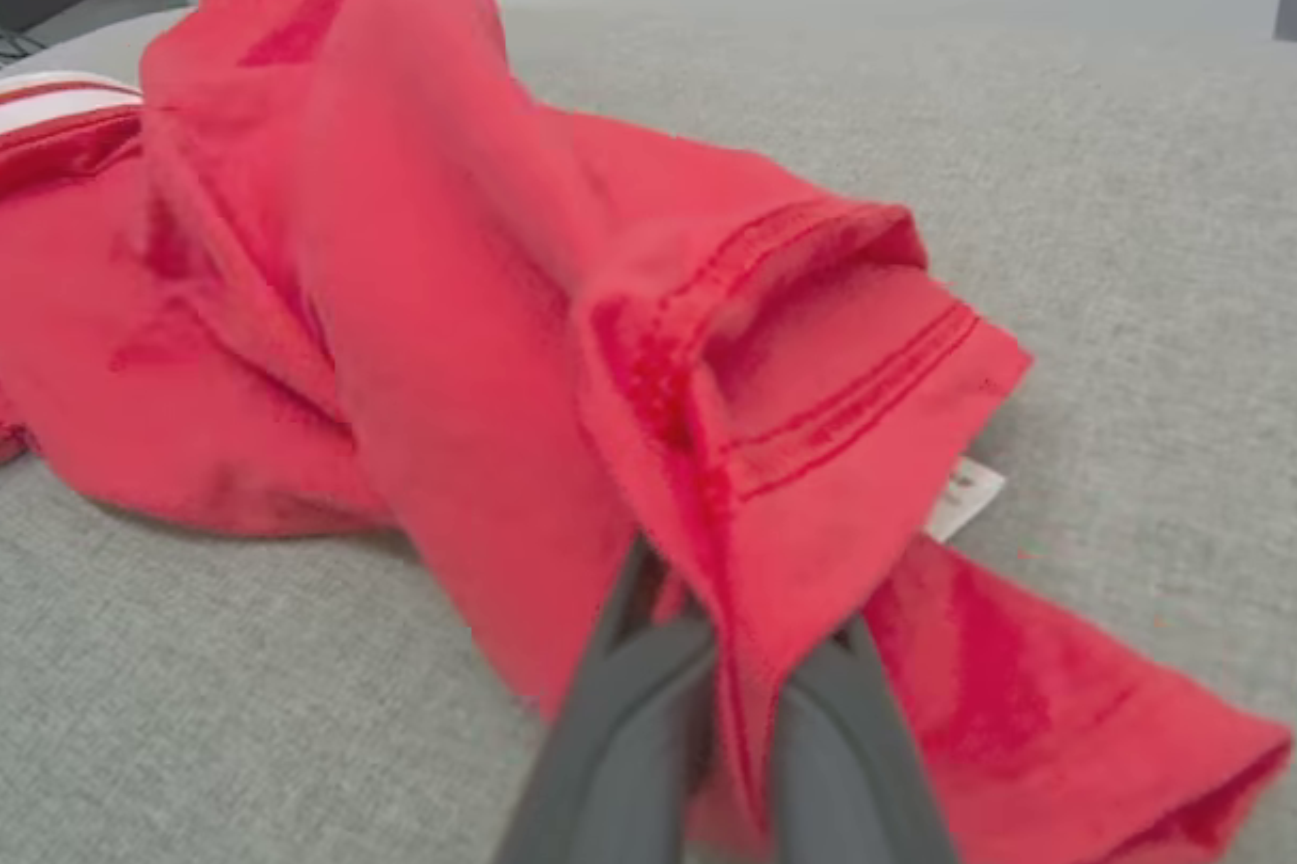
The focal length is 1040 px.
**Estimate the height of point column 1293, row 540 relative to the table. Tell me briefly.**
It's 0.0 cm up.

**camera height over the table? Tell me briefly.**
The camera is at 13.8 cm.

